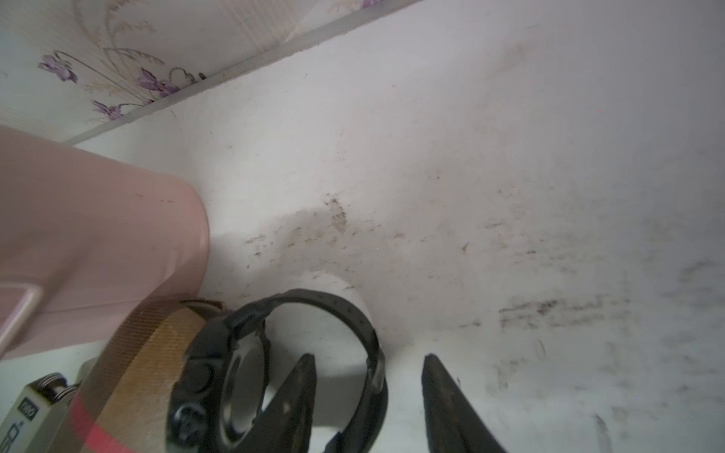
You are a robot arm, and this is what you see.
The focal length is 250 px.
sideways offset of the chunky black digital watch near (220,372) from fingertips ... left 5.1cm
